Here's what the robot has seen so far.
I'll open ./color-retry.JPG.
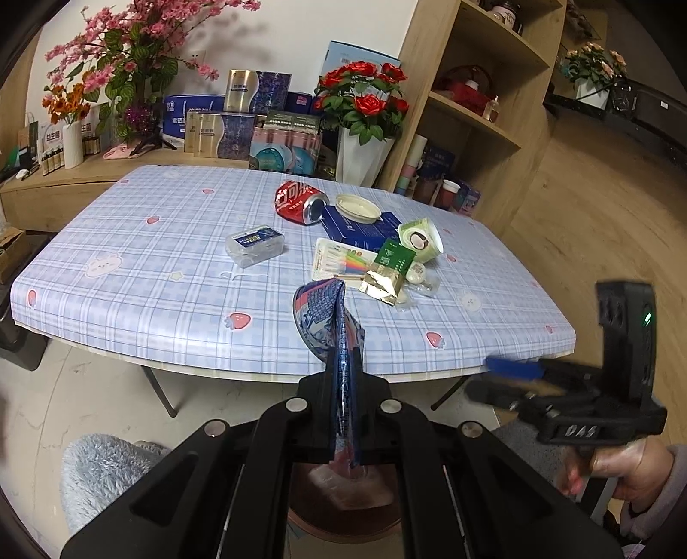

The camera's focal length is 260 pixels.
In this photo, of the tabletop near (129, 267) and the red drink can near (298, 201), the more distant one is the red drink can.
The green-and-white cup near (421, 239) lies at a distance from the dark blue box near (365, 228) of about 0.098 m.
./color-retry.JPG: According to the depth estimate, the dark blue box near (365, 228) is 0.452 m from the camera.
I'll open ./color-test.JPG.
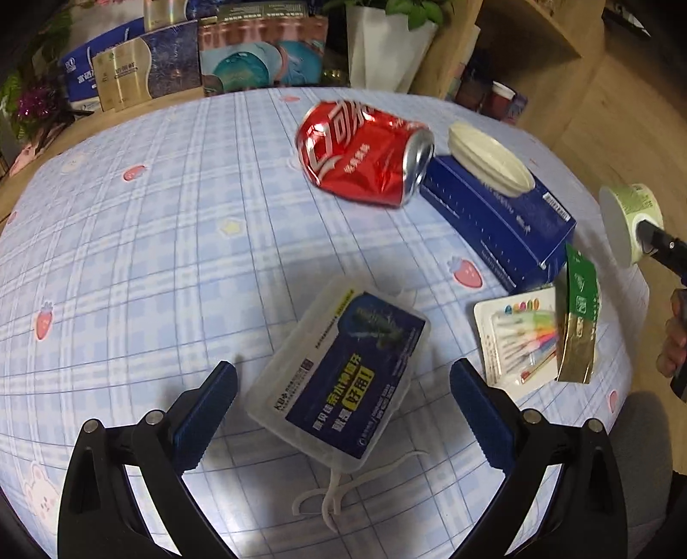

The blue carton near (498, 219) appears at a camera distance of 0.152 m.
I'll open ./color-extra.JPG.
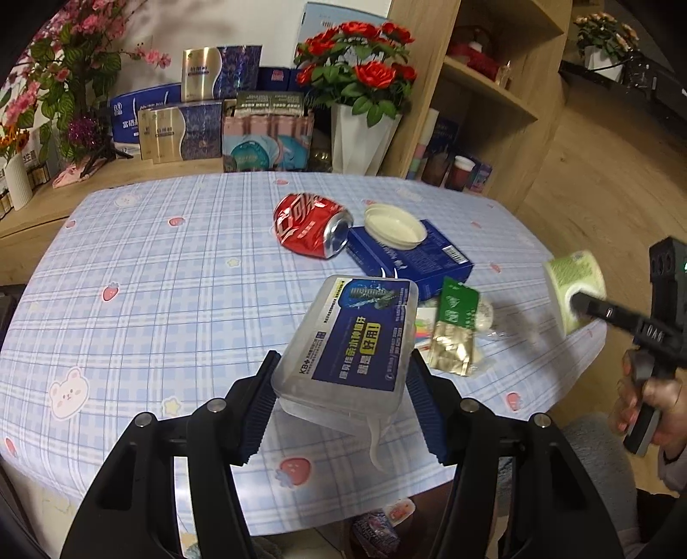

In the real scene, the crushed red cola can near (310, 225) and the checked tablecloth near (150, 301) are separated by 0.226 m, point to point.
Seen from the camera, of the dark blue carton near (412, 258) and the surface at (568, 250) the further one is the surface at (568, 250).
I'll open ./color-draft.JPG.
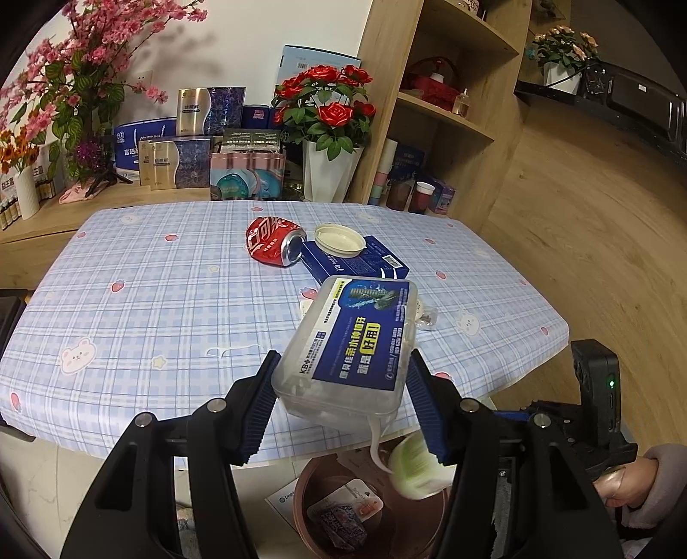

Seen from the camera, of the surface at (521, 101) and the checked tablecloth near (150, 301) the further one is the surface at (521, 101).
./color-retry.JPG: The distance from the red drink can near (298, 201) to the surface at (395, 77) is 0.500 m.
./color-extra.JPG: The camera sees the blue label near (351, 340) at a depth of 0.110 m.
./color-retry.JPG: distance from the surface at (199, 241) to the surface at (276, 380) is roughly 0.253 m
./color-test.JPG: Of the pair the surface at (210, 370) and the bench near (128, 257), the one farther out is the bench near (128, 257).
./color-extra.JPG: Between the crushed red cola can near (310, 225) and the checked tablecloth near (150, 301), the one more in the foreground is the checked tablecloth.
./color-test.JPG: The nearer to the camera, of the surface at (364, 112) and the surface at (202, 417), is the surface at (202, 417).
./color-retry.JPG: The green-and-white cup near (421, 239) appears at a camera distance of 0.431 m.
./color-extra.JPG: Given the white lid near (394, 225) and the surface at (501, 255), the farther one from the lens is the surface at (501, 255).
